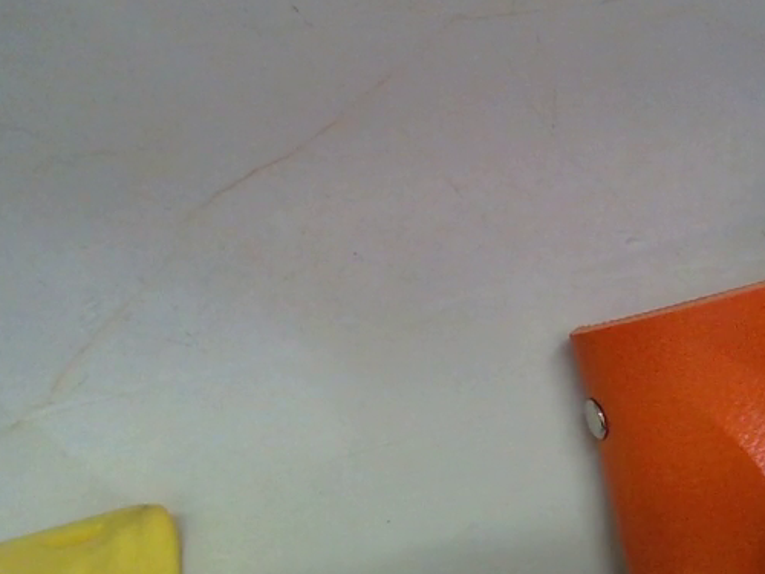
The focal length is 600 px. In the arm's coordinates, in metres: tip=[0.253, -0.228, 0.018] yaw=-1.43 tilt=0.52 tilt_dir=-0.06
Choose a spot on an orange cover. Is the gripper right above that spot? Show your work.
Orange cover: at (761, 400)
Going straight down, the gripper lands at: (476, 525)
Gap right in the picture ≈ 0.042 m
Gap up in the picture ≈ 0.020 m
Picture right, in the arm's axes = (cos(yaw), sin(yaw)) = (cos(-1.43), sin(-1.43)) = (0.140, -0.990)
Picture up, in the arm's axes = (-sin(yaw), cos(yaw)) = (0.990, 0.140)
Move = gap right × picture right + gap up × picture up = 0.042 × (0.140, -0.990) + 0.020 × (0.990, 0.140) = (0.026, -0.039) m
Goal = tip + move = (0.253, -0.228) + (0.026, -0.039) = (0.279, -0.267) m
Distance to move = √(0.026² + (-0.039)²) = 0.047 m
Lined up (within 0.02 m)? 0.047 ≥ 0.02, so no
